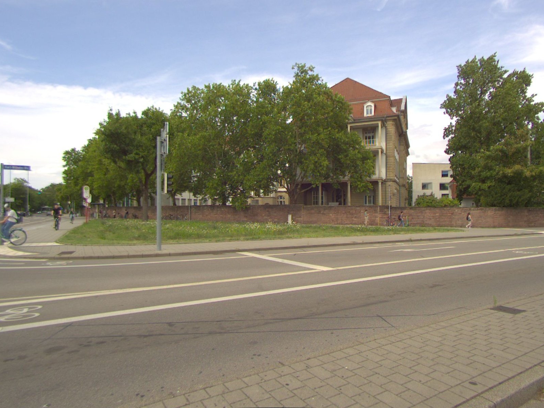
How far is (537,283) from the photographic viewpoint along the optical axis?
694 cm

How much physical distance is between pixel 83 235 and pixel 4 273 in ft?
29.6

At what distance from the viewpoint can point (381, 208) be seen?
38.4 meters

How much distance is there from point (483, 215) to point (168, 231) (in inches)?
1408

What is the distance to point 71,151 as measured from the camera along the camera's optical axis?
6406 centimetres

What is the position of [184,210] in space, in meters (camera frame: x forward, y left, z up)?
(52.15, 13.55, -0.99)

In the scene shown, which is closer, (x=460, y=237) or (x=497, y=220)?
(x=460, y=237)

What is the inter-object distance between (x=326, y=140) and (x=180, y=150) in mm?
18306

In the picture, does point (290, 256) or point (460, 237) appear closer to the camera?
point (290, 256)

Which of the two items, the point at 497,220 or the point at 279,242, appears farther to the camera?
the point at 497,220

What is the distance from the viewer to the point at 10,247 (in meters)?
13.9

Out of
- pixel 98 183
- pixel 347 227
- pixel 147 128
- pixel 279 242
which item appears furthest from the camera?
pixel 98 183

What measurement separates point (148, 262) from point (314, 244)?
8.79m

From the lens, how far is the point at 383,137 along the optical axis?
50453mm

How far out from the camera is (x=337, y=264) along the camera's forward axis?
33.5ft

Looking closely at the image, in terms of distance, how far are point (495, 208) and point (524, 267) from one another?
3462 cm

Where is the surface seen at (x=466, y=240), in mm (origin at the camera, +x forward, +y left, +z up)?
(19145, -11280, -2027)

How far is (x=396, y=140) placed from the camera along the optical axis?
59622 mm

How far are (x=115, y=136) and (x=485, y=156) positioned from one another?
4039cm

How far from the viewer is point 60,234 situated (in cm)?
1741

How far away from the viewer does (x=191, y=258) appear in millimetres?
11731

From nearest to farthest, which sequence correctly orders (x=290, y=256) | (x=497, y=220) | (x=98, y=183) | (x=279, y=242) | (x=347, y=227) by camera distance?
(x=290, y=256) → (x=279, y=242) → (x=347, y=227) → (x=497, y=220) → (x=98, y=183)

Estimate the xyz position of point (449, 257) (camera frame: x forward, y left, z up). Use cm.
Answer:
(1161, -622, -179)
